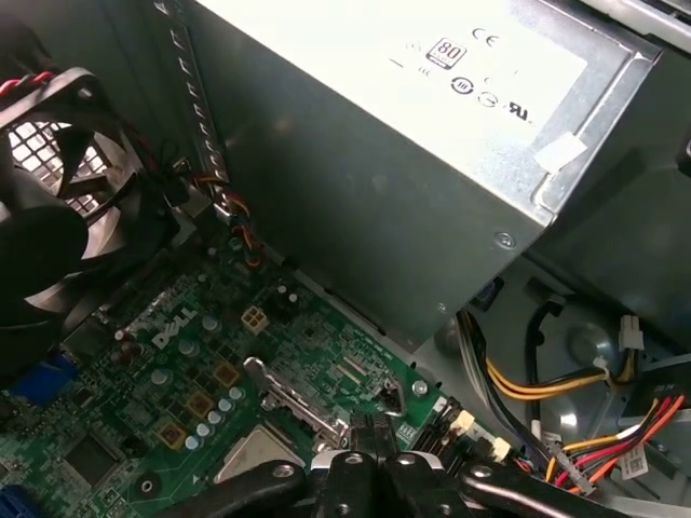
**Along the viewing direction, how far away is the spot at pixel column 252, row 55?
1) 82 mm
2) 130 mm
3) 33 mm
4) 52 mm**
2)

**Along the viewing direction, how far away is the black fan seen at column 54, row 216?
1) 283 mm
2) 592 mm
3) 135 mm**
3)

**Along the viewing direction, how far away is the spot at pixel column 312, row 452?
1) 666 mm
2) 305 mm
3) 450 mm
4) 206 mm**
4)

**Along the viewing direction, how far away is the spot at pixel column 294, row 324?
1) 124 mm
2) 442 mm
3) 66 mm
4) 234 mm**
4)

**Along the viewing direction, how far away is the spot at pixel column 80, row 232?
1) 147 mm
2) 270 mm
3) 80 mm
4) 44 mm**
1)

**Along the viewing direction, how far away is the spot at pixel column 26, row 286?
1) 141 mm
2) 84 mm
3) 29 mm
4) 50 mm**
1)

